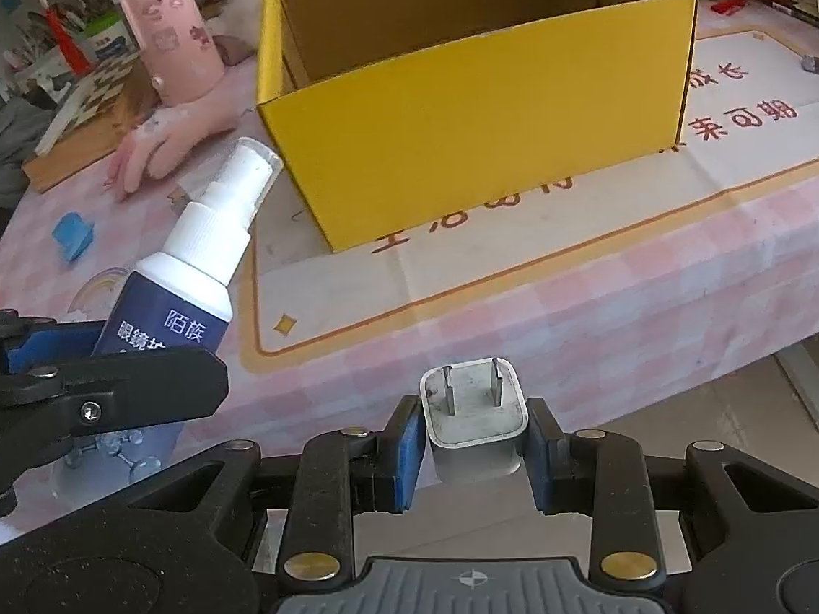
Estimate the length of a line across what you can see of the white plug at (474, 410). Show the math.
True span ~ 2.9 cm
Edge pixels: (466, 362), (487, 478)
Span in pixels = sqrt((487 - 466)**2 + (478 - 362)**2) = 118 px
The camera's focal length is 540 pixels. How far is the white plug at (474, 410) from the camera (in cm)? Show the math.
Depth = focal length * true span / span in pixels = 540 * 2.9 / 118 = 13.3 cm
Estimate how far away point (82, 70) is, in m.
0.598
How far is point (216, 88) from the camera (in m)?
0.536
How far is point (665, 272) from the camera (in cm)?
27.5
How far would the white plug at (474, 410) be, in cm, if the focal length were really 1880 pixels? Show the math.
Depth = focal length * true span / span in pixels = 1880 * 2.9 / 118 = 46.2 cm
